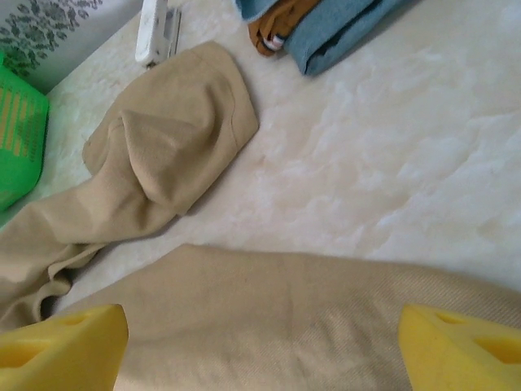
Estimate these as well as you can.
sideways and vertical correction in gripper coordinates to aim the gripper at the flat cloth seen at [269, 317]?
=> 1 cm to the right / 8 cm down
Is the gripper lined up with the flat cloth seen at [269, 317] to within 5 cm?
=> Nope
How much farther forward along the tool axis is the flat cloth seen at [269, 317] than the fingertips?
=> 8 cm
